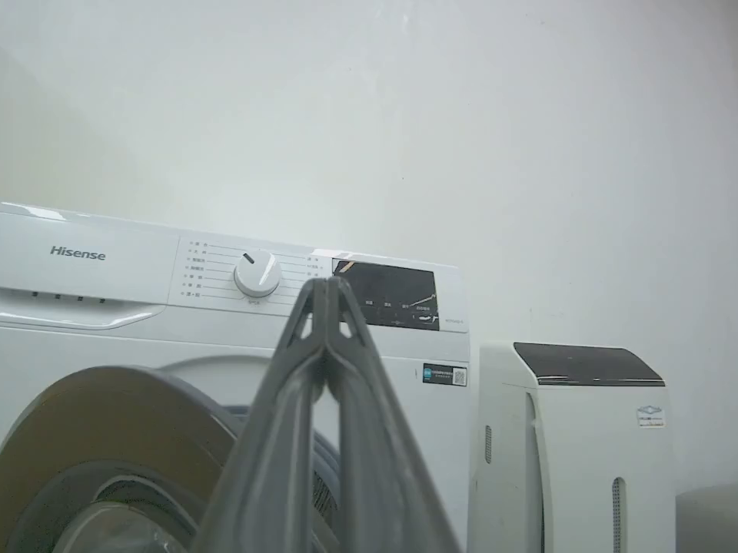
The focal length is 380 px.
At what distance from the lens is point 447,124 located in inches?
40.73

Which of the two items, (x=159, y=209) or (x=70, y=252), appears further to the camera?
(x=159, y=209)

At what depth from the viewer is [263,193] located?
2.843 ft

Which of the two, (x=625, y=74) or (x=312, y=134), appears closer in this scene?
(x=312, y=134)

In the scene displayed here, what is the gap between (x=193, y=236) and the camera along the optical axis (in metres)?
0.440

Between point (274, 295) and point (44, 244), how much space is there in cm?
27.6

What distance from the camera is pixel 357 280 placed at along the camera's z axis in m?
0.505

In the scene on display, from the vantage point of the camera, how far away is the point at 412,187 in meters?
0.975

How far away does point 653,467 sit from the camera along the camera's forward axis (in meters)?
0.815

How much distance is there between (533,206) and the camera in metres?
1.071

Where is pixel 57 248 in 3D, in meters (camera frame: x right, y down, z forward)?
(-0.367, -0.033, 0.398)

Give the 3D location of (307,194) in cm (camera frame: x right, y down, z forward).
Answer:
(-15.2, -20.1, 89.9)

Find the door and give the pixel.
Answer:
(114, 415)

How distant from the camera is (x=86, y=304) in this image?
1.294ft

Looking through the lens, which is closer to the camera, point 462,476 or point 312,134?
point 462,476

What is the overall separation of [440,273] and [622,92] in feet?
3.639

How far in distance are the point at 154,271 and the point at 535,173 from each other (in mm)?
1022

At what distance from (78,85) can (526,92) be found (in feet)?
3.883
